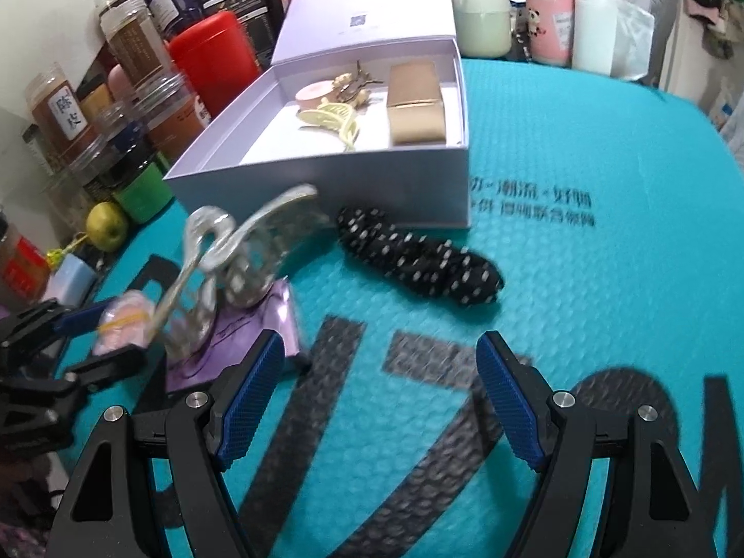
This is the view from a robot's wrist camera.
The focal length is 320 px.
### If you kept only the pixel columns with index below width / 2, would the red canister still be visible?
Yes.

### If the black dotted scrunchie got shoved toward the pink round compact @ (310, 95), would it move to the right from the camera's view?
No.

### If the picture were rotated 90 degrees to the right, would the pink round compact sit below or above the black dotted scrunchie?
Above.

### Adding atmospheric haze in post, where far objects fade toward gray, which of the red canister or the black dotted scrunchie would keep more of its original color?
The black dotted scrunchie.

